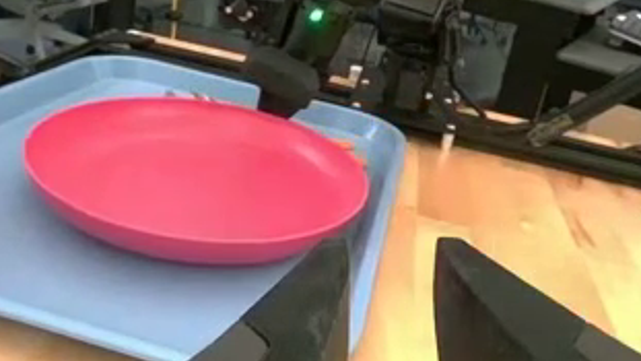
1. What's the z-distance of the surface at [38, 112] from the camera?
It's 0.607 metres away.
2. What's the z-distance of the surface at [11, 77] from the camera?
It's 0.616 metres away.
3. What's the z-distance of the surface at [182, 349] from the camera?
It's 0.367 metres away.
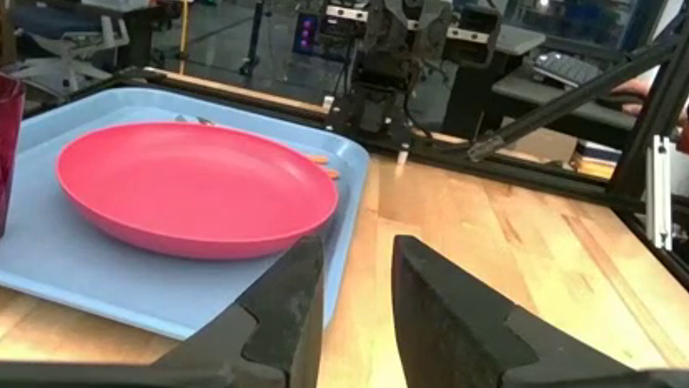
4. What's the z-distance of the surface at [12, 144] from the camera?
It's 0.360 metres away.
5. What's the z-distance of the surface at [157, 332] from the camera?
It's 0.324 metres away.
6. What's the z-distance of the surface at [158, 135] from the camera?
It's 0.569 metres away.
